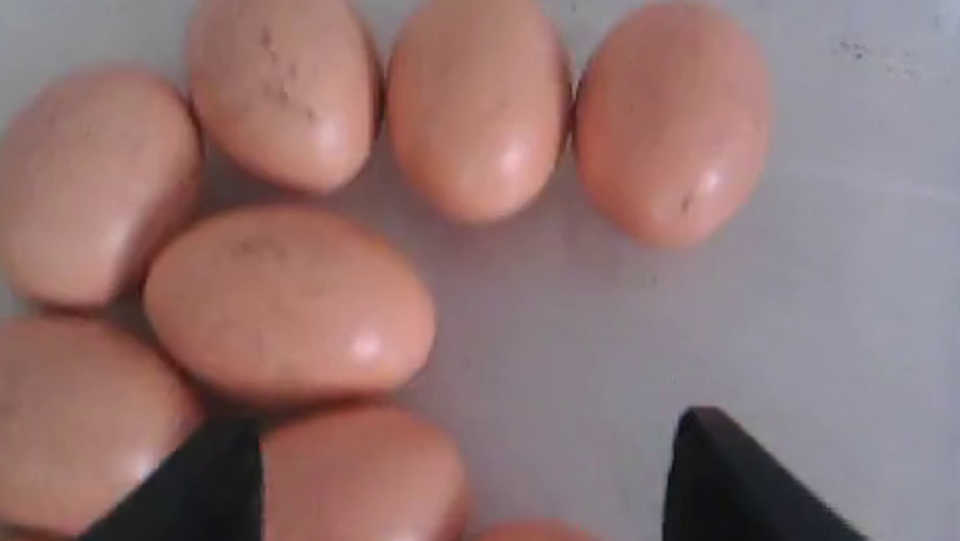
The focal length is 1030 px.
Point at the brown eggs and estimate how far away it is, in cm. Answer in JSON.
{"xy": [289, 306], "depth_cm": 19.6}
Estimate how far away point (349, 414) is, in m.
0.200
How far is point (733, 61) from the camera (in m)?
0.219
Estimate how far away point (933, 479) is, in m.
0.232
